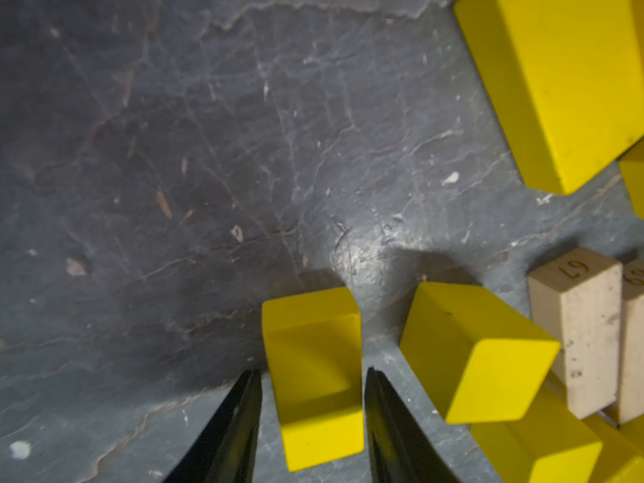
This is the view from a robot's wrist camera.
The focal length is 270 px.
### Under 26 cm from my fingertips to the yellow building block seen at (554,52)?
yes

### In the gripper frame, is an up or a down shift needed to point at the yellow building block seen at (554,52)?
up

